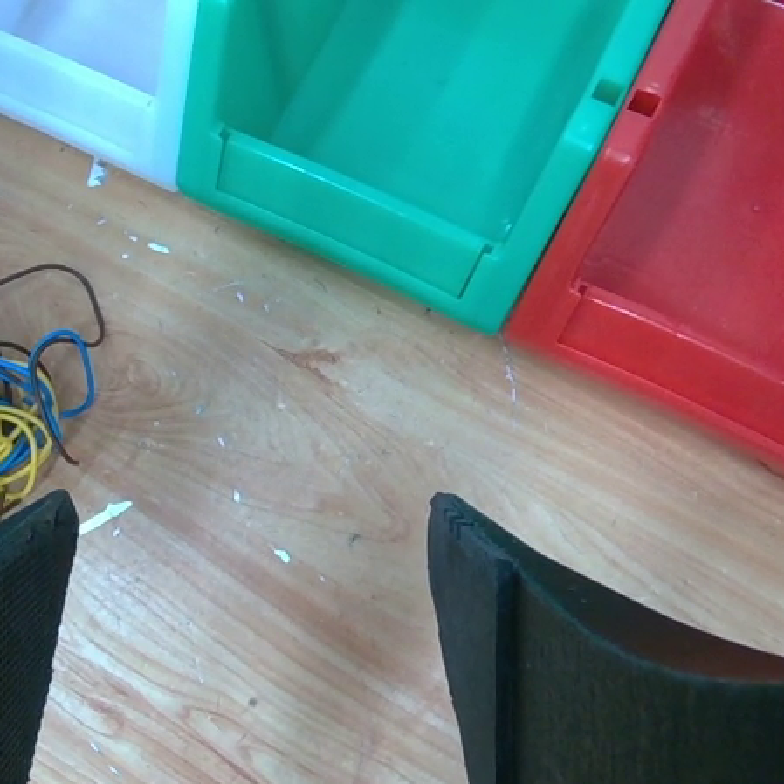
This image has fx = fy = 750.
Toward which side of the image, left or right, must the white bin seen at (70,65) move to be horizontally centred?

Right

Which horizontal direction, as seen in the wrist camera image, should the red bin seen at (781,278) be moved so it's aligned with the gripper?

Left

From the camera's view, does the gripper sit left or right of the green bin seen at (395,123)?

Left

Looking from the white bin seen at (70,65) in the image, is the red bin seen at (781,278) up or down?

Down

